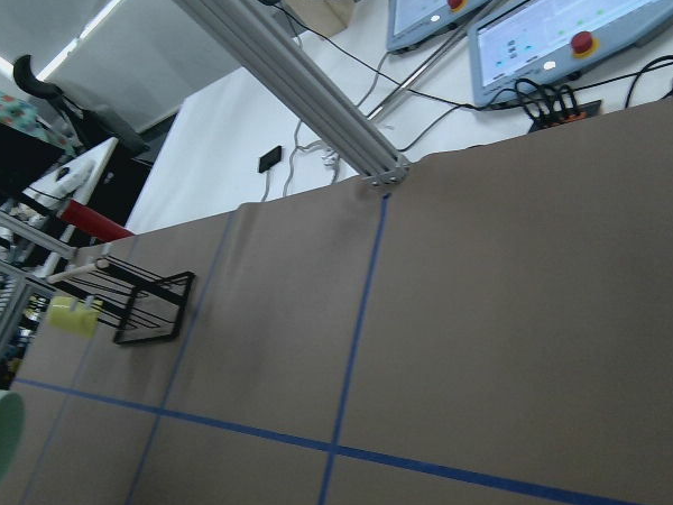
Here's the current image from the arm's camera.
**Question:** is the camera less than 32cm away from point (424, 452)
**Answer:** No

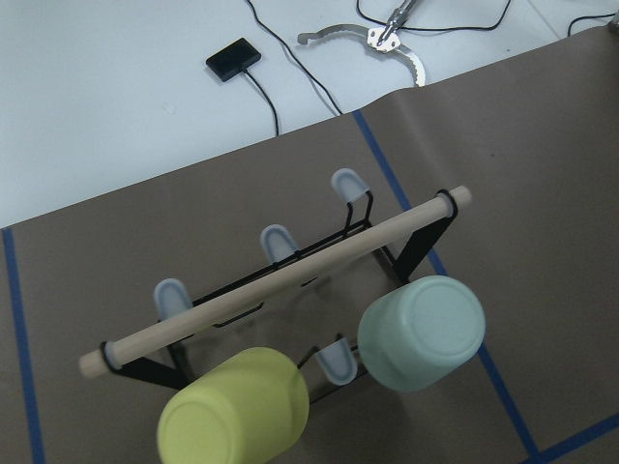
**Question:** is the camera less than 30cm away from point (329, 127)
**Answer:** No

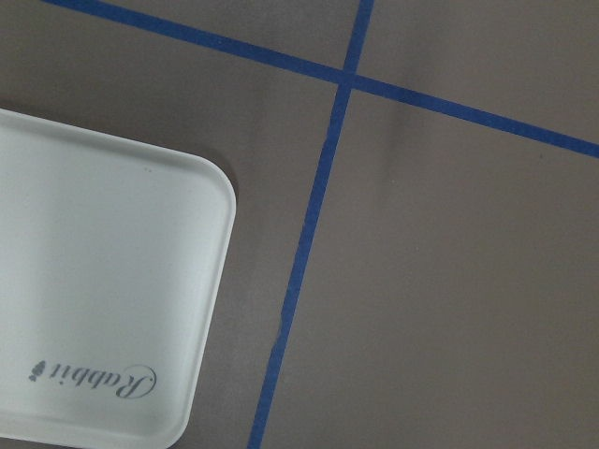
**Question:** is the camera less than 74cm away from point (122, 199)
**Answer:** Yes

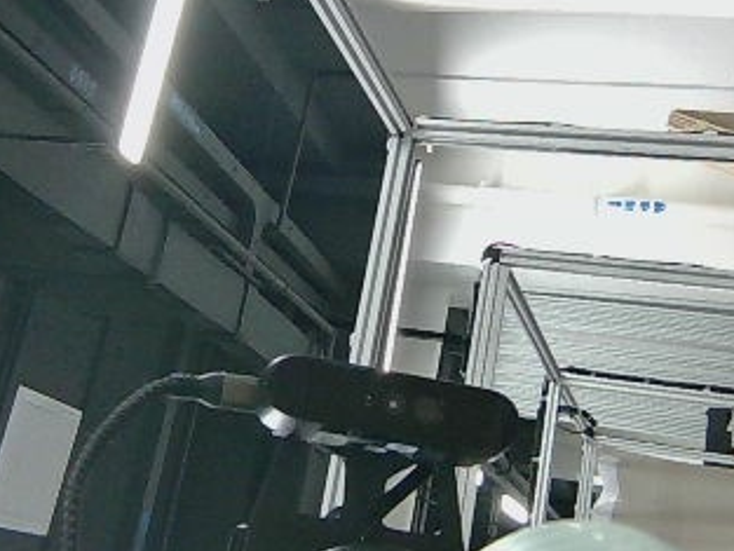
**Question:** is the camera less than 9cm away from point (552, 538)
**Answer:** No

